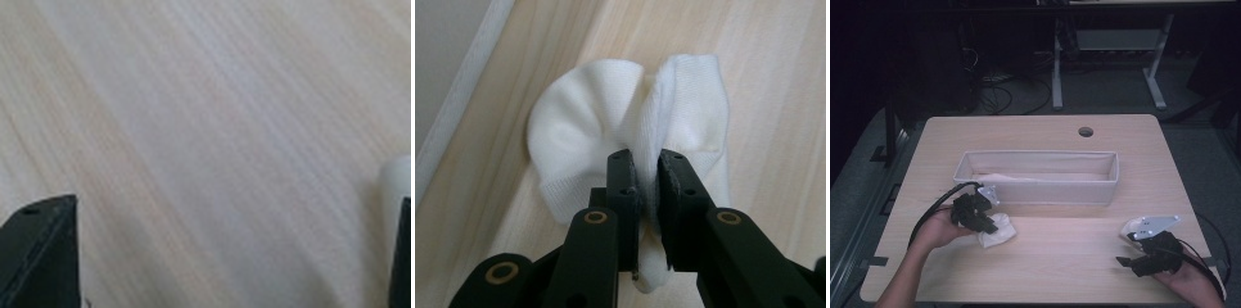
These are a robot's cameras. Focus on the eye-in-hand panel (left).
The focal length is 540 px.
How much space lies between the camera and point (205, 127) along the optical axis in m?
0.139

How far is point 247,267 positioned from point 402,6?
89mm

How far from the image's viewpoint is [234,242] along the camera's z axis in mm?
127

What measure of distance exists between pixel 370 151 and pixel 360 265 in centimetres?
3.0

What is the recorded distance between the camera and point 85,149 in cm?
13.5

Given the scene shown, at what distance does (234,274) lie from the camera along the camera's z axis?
124 millimetres

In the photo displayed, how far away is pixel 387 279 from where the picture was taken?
4.92 inches

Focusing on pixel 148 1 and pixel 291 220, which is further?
pixel 148 1

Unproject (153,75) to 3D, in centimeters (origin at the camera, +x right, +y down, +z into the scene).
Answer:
(-1.4, -2.1, 14.5)

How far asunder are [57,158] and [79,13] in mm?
44

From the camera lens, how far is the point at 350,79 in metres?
0.147

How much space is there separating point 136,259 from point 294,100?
5.9 centimetres

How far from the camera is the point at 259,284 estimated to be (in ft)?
0.404

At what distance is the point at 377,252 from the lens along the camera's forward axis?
0.128 m

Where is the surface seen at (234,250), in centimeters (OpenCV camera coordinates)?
(0.7, 2.3, 12.6)

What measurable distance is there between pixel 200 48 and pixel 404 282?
8.5 centimetres

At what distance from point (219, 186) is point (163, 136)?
19mm

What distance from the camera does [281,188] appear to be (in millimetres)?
133

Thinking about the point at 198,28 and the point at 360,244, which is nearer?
the point at 360,244

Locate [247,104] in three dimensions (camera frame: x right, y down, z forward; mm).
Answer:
(11, -13, 142)

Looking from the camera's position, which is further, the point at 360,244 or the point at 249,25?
the point at 249,25
